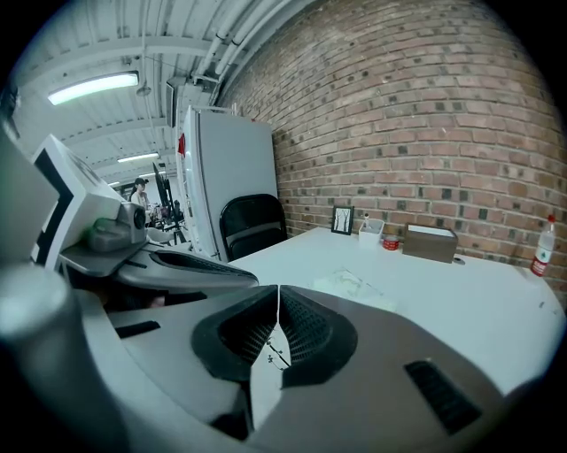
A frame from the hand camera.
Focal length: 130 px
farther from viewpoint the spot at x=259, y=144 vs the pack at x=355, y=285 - the spot at x=259, y=144
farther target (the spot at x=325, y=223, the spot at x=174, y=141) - the spot at x=174, y=141
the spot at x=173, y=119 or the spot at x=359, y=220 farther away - the spot at x=173, y=119
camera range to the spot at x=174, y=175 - 317cm
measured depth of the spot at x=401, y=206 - 46cm
